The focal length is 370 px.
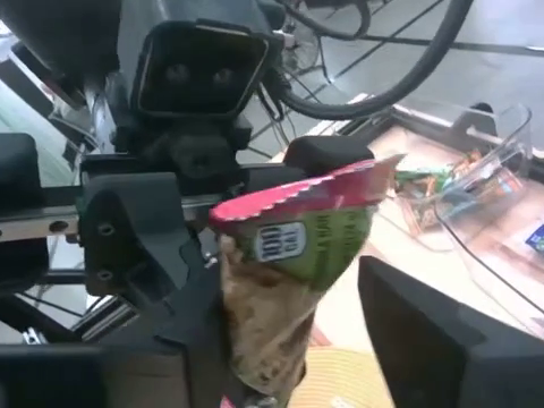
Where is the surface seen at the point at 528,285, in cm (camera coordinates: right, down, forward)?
(26.0, 8.2, 37.5)

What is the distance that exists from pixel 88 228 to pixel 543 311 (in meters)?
0.404

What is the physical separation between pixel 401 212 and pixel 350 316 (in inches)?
6.78

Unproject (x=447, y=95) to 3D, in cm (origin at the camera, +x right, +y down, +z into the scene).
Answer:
(102.8, -63.7, 218.1)

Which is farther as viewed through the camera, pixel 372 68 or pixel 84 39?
pixel 372 68

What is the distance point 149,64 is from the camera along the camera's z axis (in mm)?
129

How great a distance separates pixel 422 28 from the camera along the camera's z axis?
3.048m

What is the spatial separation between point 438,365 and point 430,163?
0.554 meters

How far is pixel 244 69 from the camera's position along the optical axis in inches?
5.72

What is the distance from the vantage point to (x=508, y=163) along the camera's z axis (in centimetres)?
47.8

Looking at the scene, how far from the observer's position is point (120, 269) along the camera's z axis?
0.468 ft

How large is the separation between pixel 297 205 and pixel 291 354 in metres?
0.046

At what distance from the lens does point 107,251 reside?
13.4 centimetres

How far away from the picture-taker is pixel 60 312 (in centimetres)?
66.9

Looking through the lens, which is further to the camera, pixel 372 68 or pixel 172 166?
pixel 372 68

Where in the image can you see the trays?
[467, 159]

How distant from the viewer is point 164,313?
0.069 m

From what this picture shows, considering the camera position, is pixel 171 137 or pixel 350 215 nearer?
pixel 350 215
